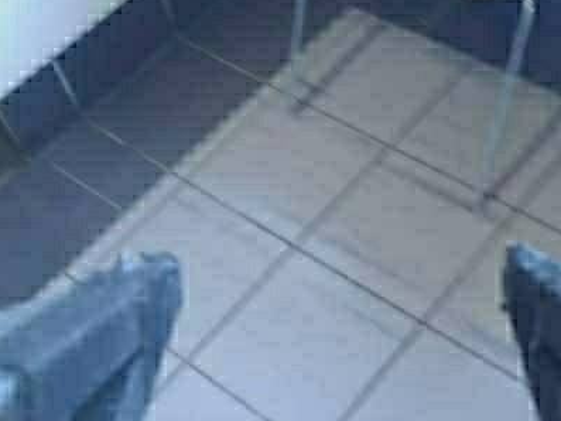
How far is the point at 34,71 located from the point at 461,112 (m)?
0.80 m.
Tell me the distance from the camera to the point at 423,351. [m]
1.41 m.
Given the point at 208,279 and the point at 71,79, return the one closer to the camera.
The point at 208,279.
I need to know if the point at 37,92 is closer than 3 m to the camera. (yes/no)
Yes.
